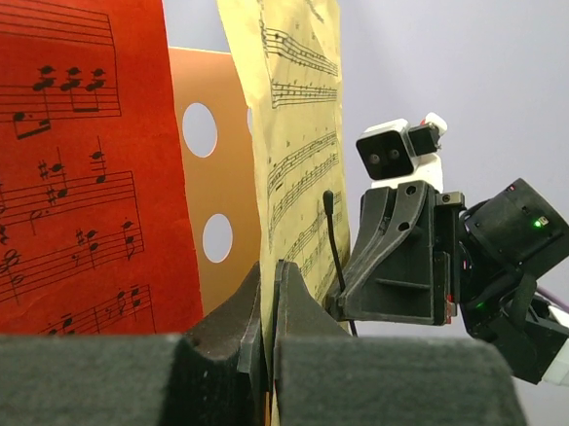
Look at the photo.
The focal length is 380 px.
Measured from the camera, point (520, 37) is five hundred fifty-one millimetres away.
The distance between the lens and point (128, 126) is ninety-seven millimetres.
The camera sees point (148, 304) at a depth of one hundred nine millimetres.
The camera sees point (117, 159) at a depth of ninety-six millimetres.
